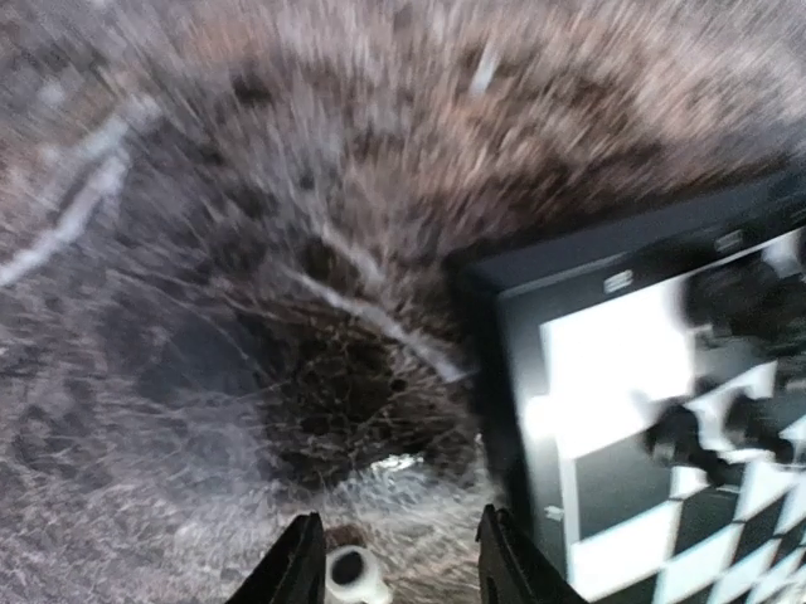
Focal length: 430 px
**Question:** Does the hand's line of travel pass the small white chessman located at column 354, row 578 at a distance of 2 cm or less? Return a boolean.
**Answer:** False

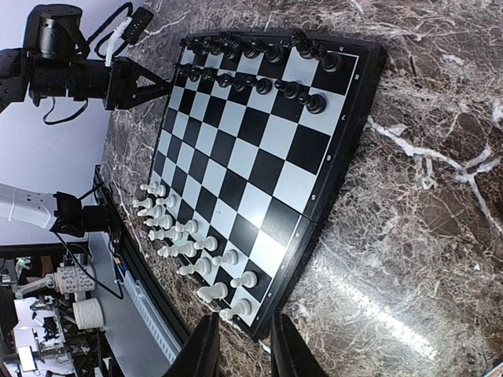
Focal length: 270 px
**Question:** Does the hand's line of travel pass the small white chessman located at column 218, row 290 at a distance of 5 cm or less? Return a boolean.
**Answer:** False

